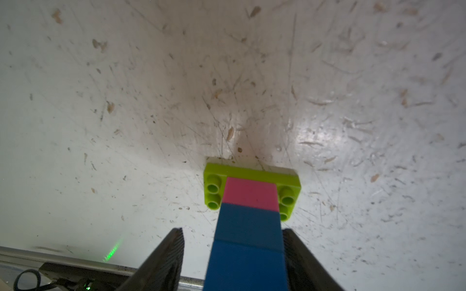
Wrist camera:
Is the small blue lego brick at (245,268) inside 5.7 cm of the manipulator's finger tips? Yes or no?

yes

